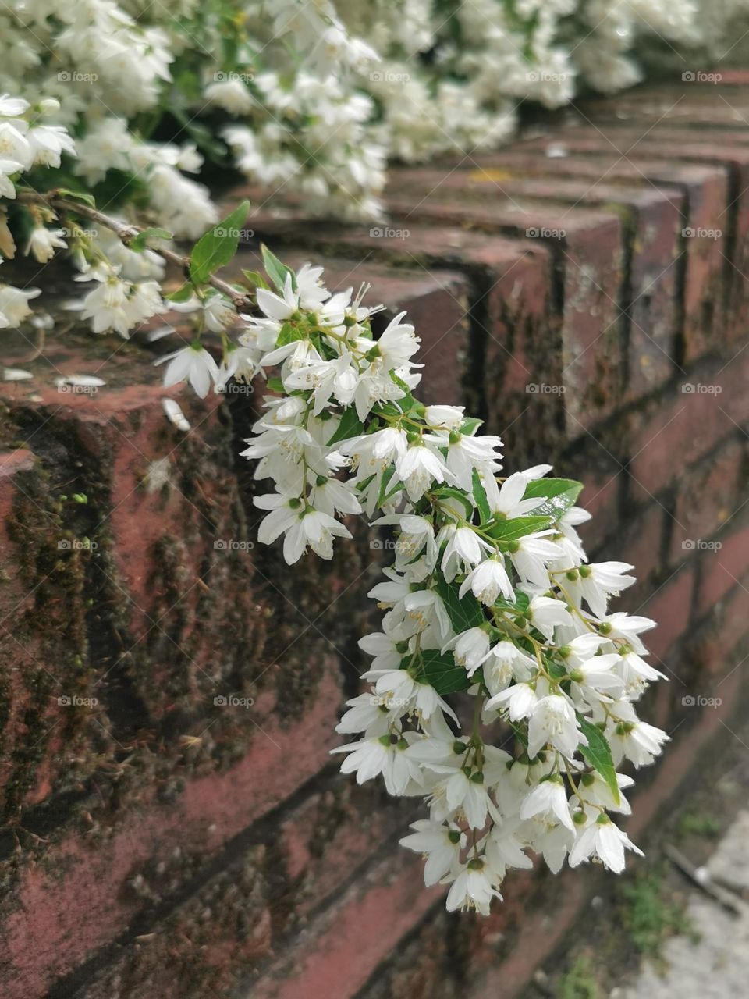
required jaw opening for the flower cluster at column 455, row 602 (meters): 0.07
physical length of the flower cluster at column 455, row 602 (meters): 0.17
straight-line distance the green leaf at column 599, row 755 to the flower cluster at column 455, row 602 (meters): 0.05
